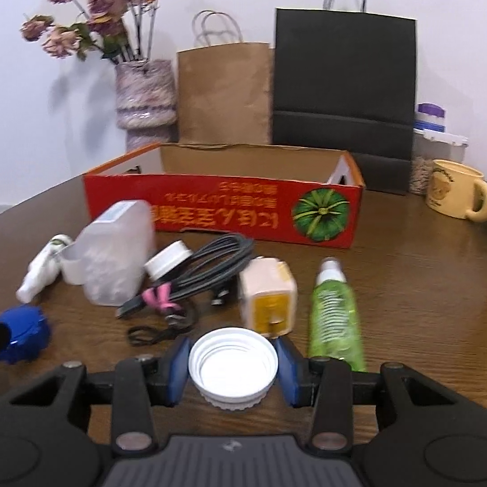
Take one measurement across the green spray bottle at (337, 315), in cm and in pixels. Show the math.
Physical size: about 3.2 cm
Endpoints: (309, 320), (357, 313)
Size in the image = sqrt((357 - 309)^2 + (320 - 313)^2) = 49 px
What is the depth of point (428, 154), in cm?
49.9
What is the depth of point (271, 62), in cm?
55.9
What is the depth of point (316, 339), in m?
0.194
